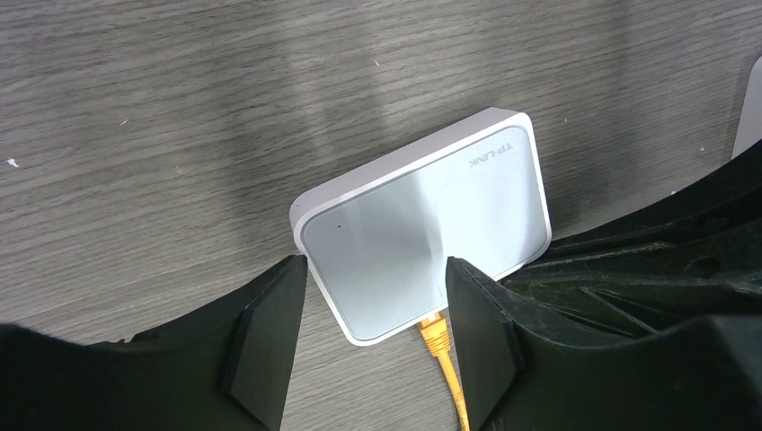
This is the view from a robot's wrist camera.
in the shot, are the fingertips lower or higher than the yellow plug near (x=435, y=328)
Higher.
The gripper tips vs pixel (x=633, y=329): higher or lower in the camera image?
Higher.
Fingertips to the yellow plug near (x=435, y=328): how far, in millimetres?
Approximately 65 mm.
